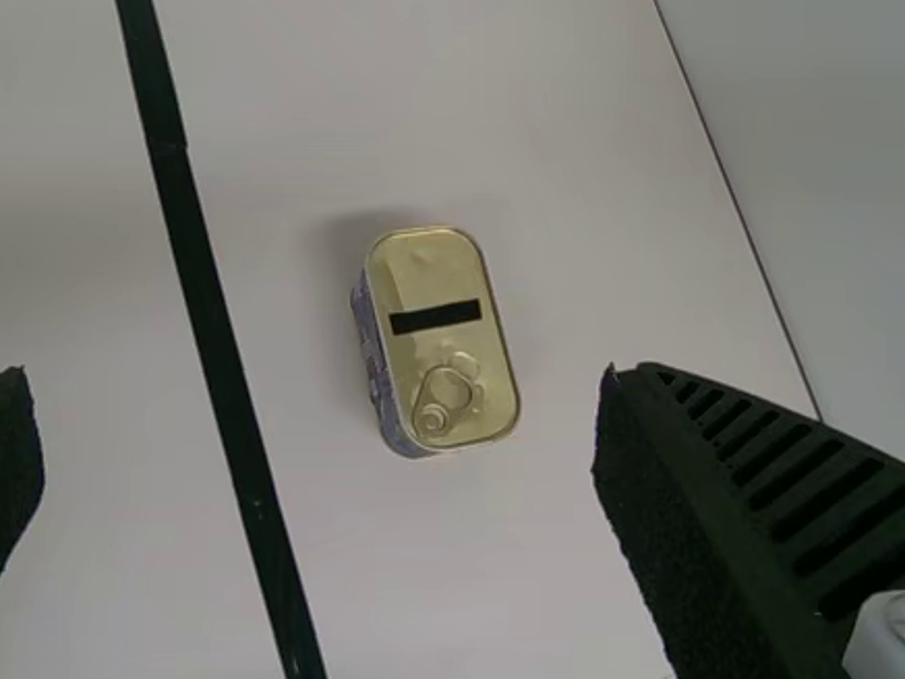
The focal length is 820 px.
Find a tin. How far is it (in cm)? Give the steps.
Location: (442, 348)
Edge pixels: (406, 228), (457, 447)
Span in the image = √((457 − 406)² + (447 − 228)²) = 225 px
Real span ≈ 10.1 cm
Depth = focal length × real span / span in the image = 820 × 10.1 / 225 = 36.8 cm
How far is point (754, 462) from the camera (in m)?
0.090
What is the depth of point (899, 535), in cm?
7.5
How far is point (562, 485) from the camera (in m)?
0.405
